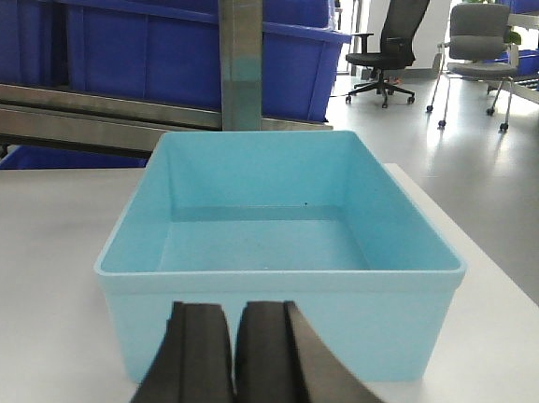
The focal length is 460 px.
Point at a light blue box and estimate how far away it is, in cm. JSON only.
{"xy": [236, 218], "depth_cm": 56.4}
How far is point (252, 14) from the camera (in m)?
0.65
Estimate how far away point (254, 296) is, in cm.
30.3
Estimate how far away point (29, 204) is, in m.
0.61
